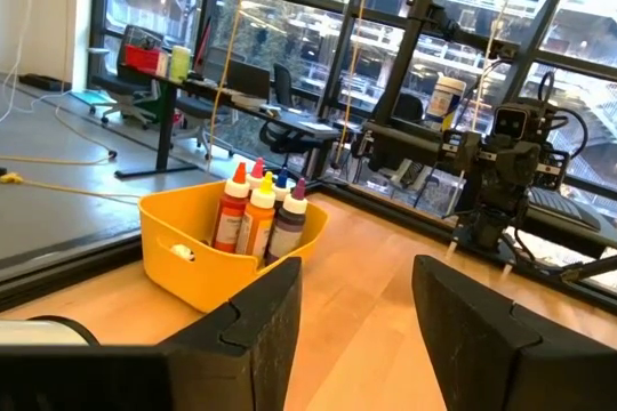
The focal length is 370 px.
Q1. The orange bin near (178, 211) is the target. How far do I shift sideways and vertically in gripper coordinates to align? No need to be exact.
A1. 18 centimeters to the left / 9 centimeters down

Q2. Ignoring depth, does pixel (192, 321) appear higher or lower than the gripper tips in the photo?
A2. lower

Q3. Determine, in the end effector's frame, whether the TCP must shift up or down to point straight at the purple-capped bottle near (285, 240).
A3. down

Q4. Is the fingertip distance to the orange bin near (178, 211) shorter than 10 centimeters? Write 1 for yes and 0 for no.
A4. 0

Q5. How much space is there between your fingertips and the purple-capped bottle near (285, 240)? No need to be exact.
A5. about 34 centimeters

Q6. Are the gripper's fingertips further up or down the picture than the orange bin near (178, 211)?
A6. down

